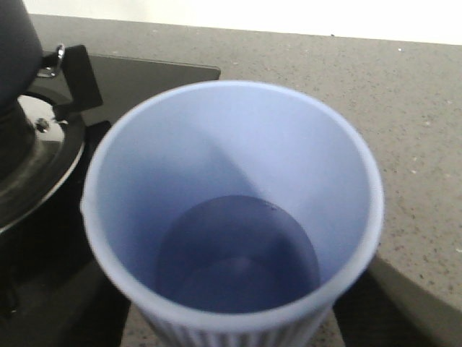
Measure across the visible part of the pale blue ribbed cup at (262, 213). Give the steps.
Real span ≈ 7.7 cm
Opposite edges: (83, 213), (382, 213)
Apparent span = 382 − 83 = 299 px
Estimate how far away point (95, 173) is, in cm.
9.9
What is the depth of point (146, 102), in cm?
13.2
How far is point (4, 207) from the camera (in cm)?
21.2
